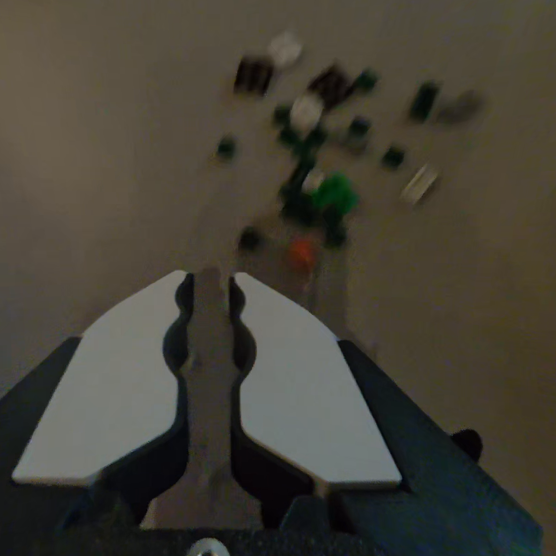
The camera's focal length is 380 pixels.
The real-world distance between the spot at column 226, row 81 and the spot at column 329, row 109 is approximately 5 cm.
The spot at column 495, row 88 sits 20 cm from the camera.
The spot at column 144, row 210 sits 18 cm from the camera.
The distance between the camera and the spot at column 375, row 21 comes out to 20 cm.
